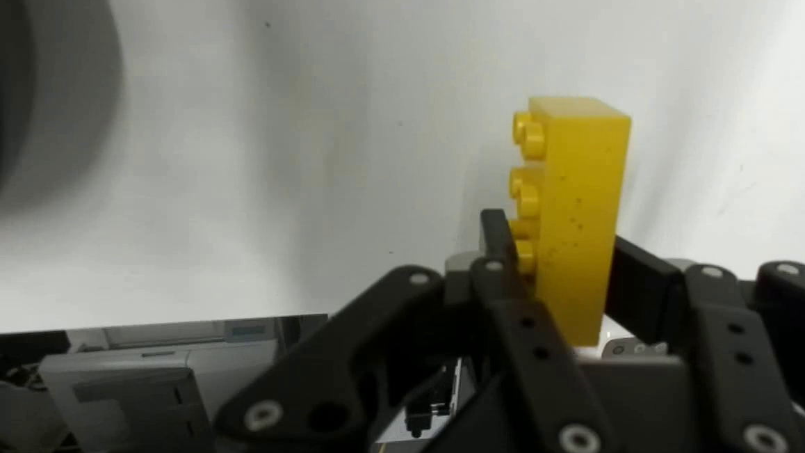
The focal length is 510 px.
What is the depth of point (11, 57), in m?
0.18
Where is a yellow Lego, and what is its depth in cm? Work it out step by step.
Position in the image: (582, 223)
Edges: (517, 213), (616, 227)
Span in the image = sqrt((616 - 517)**2 + (227 - 213)**2) = 100 px
True span ~ 2.5 cm
Distance = focal length * true span / span in the image = 510 * 2.5 / 100 = 12.8 cm
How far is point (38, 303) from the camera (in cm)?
23.5
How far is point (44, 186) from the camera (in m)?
0.21
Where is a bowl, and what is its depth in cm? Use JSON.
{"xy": [9, 68], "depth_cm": 18.1}
